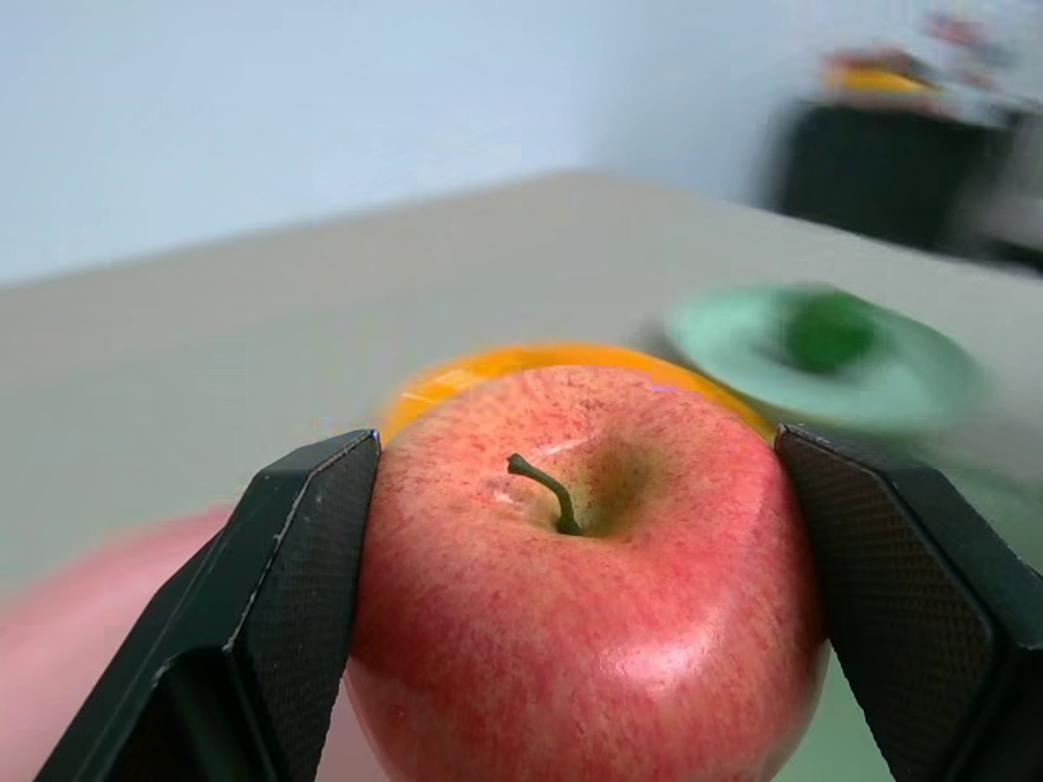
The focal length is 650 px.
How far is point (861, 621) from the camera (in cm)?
7.5
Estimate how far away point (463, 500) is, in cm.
8.8
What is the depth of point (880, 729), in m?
0.072
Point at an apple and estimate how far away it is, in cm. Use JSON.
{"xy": [646, 647], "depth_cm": 6.8}
